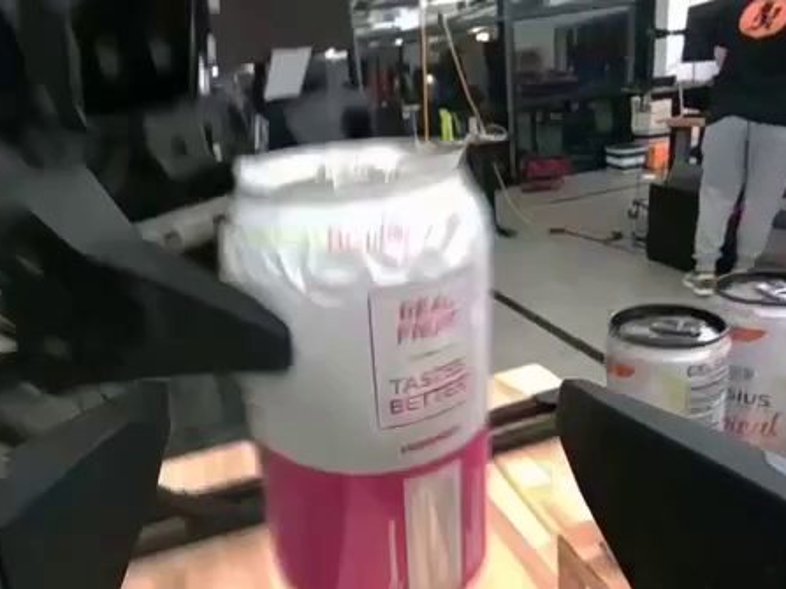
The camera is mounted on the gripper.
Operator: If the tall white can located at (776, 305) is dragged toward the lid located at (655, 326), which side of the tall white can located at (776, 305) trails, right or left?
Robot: right
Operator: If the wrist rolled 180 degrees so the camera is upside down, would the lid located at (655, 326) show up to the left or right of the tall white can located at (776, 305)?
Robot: right
